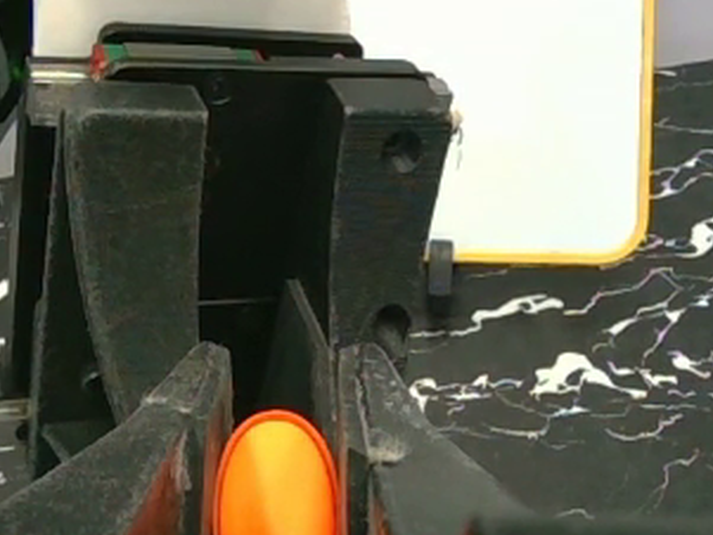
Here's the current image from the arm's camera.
<question>What's the range from the camera to pixel <448, 308> (centimetres)? Digits only.</question>
<answer>58.5</answer>
<question>dist pixel <448, 308> to pixel <392, 147> (centimetres)? Digits only.</question>
<answer>40.9</answer>
<question>Is pixel <541, 396> in front of pixel <392, 147>, as seen from the camera?</question>
<answer>nope</answer>
<question>From the camera, how far is pixel <553, 202> (centimetres)? Digits only.</question>
<answer>56.8</answer>
<question>What's the depth to pixel <39, 529> (centimetres)? Digits only.</question>
<answer>7.9</answer>
<question>Tell me the distance between the camera and pixel <275, 22>. Use centimetres. Digits only.</question>
<answer>18.4</answer>
